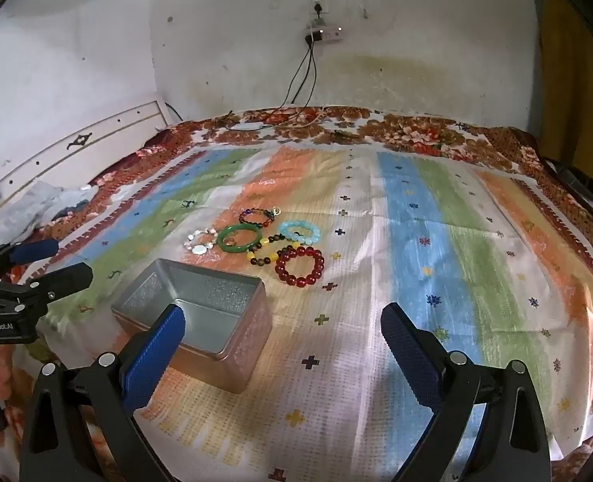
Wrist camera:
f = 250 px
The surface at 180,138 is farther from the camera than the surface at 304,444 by 0.845m.
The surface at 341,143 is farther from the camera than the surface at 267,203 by 0.319m.
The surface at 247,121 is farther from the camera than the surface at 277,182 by 0.483m.
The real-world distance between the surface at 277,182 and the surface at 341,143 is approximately 0.373m.
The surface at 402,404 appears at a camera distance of 0.169m.
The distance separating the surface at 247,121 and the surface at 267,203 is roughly 0.766m.
